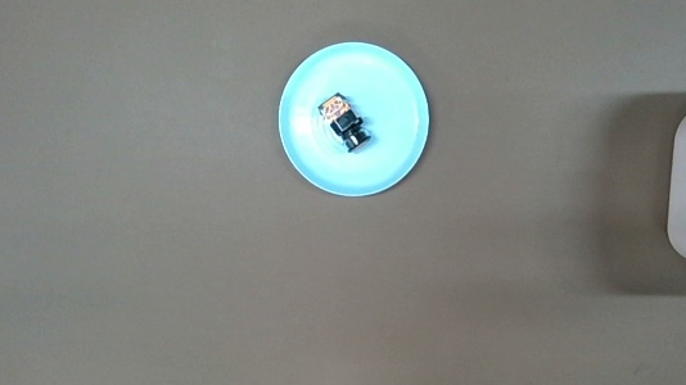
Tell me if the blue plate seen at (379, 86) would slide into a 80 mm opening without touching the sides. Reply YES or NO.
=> NO
